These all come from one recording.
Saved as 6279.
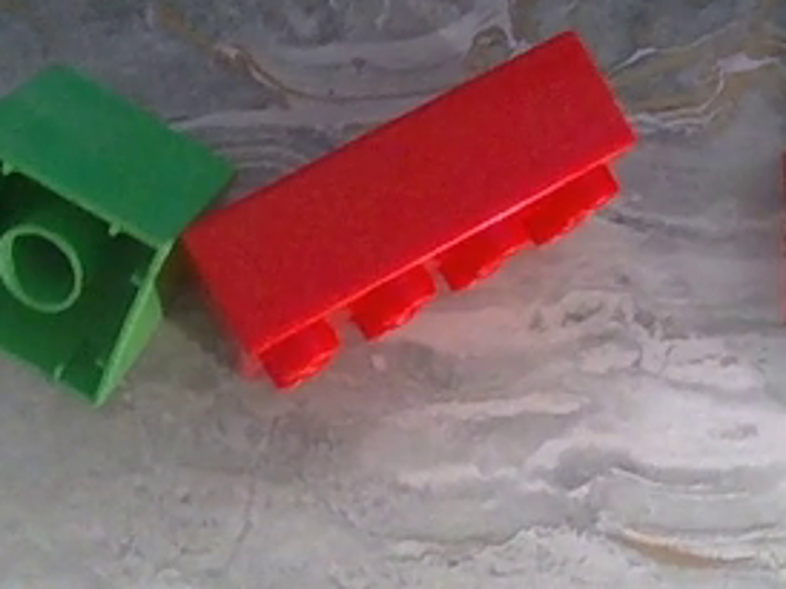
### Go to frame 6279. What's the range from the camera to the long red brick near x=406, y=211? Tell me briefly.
The range from the camera to the long red brick near x=406, y=211 is 0.154 meters.

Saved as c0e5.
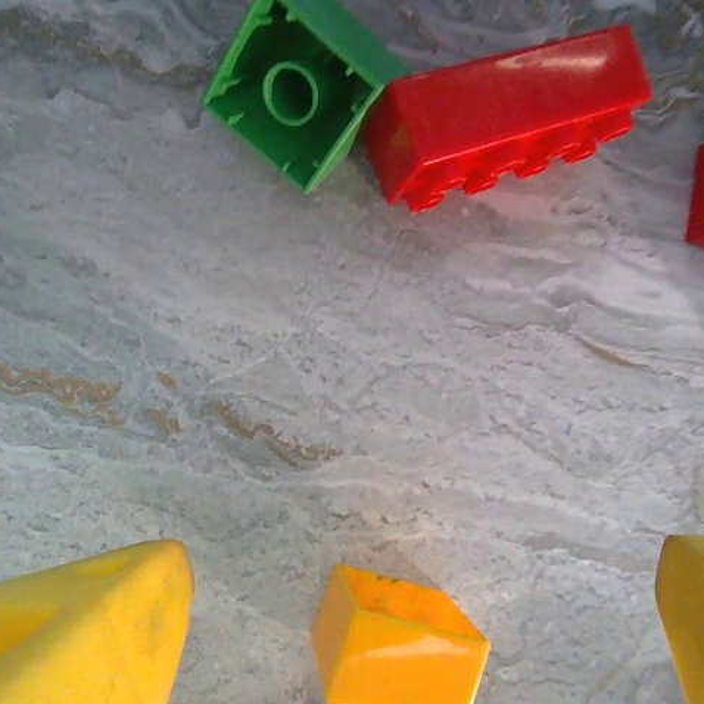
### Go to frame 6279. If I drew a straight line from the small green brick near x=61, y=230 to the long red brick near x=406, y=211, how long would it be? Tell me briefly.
Straight-line distance, the small green brick near x=61, y=230 to the long red brick near x=406, y=211: 0.048 meters.

